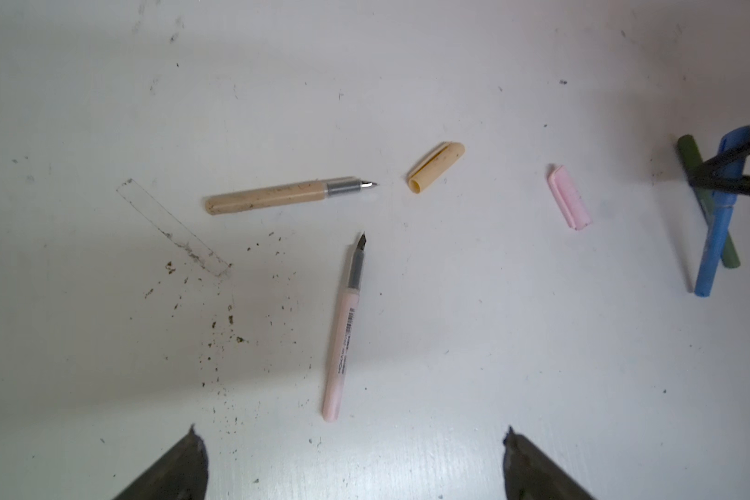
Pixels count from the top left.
(1) If the photo were cut vertically halfway between the blue pen near <709, 255> and the tan pen near <308, 191>, would the blue pen near <709, 255> be on the left or right piece?
Solution: right
(2) Swinging the camera to the right, is the blue pen near <709, 255> lost from view earlier or later than the middle of the current shot?
Solution: later
